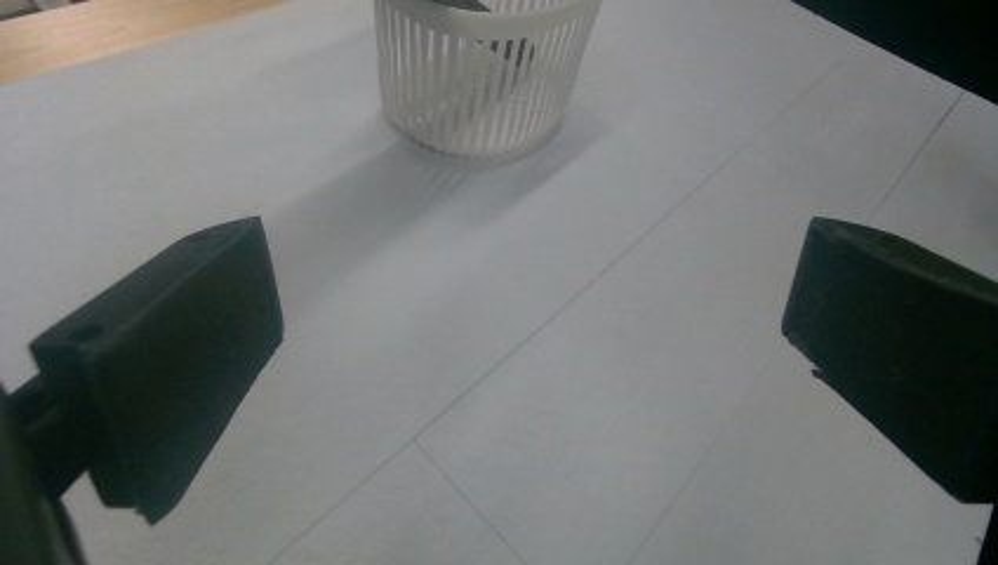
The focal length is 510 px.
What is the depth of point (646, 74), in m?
0.388
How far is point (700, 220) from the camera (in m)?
0.309
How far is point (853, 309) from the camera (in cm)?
7.5
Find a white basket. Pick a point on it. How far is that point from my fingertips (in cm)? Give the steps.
Where the fingertips would meet: pixel (521, 260), depth ≈ 10.8 cm
White basket: pixel (478, 67), depth ≈ 24.6 cm
Forward = object depth - fingertip depth = 24.6 - 10.8 = 13.8 cm
Right of the fingertips ≈ -1.4 cm
Down from the fingertips ≈ -9.9 cm
Distance = √(forward² + right² + down²) = √(13.8² + (-1.4)² + (-9.9)²) = 17.0 cm
